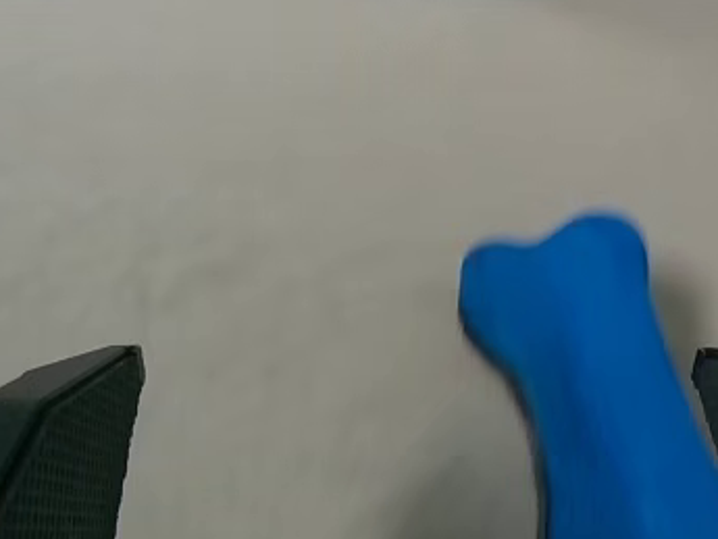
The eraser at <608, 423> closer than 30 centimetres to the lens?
Yes.
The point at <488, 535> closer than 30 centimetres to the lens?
Yes.
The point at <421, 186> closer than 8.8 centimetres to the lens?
No.
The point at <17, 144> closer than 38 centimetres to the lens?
Yes.
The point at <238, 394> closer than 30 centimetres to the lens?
Yes.
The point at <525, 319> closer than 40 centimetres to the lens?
Yes.
